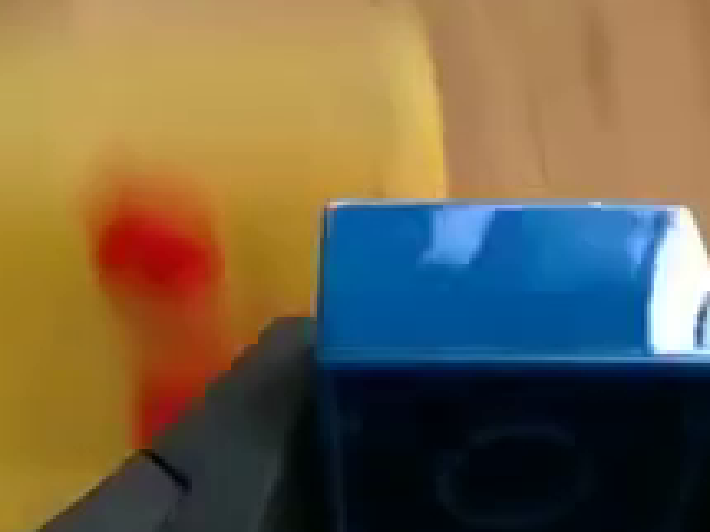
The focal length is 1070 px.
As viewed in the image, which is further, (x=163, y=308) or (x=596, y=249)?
(x=163, y=308)

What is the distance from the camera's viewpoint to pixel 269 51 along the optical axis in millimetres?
280

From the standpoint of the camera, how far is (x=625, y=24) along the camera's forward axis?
14.27 inches

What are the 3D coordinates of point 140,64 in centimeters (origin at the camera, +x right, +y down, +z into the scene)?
(-5.5, -5.2, 28.0)

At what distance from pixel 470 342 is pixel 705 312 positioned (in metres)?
0.02

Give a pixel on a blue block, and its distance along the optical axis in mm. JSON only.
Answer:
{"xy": [510, 427], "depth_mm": 79}

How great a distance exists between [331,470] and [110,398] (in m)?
0.24

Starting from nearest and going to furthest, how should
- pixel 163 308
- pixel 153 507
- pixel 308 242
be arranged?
pixel 153 507 < pixel 163 308 < pixel 308 242

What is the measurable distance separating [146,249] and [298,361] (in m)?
0.21

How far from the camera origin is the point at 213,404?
0.09 meters

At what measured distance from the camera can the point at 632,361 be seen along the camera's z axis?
7.6cm

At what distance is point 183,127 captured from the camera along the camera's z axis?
0.31 meters

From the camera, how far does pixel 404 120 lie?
294mm

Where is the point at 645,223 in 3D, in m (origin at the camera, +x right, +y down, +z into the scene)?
(0.023, -0.003, 0.085)

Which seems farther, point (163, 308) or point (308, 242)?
point (308, 242)

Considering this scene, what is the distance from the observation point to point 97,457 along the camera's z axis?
307 millimetres

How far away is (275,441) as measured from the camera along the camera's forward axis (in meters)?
0.08

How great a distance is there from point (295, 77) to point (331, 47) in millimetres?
15
